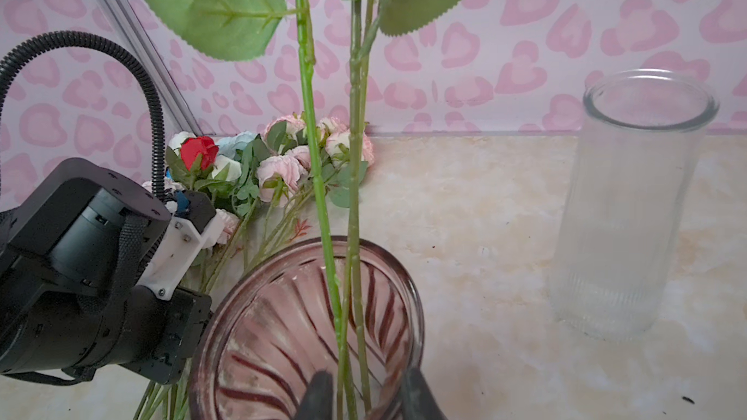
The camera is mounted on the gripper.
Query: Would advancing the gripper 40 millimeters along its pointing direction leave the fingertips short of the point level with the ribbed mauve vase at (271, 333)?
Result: yes
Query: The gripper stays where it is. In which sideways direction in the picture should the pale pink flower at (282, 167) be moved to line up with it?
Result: right
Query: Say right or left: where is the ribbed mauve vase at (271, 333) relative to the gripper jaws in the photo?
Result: left
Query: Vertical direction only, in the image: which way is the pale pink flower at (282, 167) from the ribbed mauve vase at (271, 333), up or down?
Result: up
